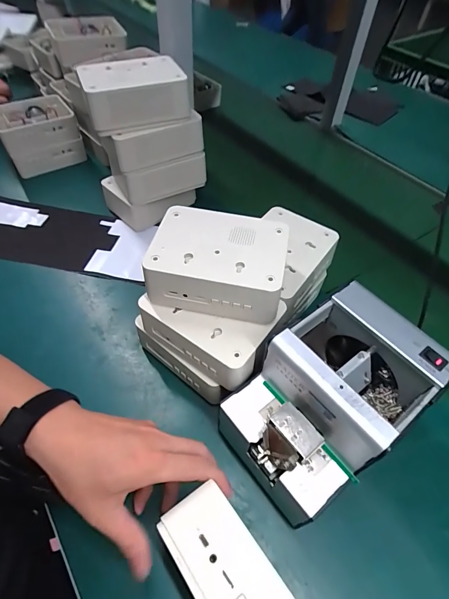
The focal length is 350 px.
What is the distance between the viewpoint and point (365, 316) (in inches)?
13.18

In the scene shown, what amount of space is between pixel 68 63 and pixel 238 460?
79.7 centimetres

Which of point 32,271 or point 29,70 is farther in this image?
point 29,70

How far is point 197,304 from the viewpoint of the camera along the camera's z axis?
0.36 m

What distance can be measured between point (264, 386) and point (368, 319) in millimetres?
121

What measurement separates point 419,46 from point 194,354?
183.8cm

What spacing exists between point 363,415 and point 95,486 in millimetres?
218

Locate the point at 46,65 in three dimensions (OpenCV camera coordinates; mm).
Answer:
(-406, -534, 791)

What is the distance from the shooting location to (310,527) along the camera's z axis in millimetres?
349

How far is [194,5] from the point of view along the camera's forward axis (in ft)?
4.83

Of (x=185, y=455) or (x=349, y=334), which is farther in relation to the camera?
(x=349, y=334)

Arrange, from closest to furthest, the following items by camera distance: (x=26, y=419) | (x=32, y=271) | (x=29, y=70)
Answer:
1. (x=26, y=419)
2. (x=32, y=271)
3. (x=29, y=70)

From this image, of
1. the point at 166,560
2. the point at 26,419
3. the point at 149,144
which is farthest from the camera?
the point at 149,144

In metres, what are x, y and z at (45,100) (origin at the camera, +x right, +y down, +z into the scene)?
(-0.367, -0.408, 0.710)

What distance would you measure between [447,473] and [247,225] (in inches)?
13.31

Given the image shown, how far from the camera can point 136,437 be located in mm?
293

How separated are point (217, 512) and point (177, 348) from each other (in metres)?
0.17

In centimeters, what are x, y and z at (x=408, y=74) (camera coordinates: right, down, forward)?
(62.0, -75.8, 116.6)

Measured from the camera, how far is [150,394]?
0.43 m

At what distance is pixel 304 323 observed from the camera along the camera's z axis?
0.34 metres

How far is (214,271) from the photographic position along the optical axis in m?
0.33

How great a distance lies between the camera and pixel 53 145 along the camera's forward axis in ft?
2.28
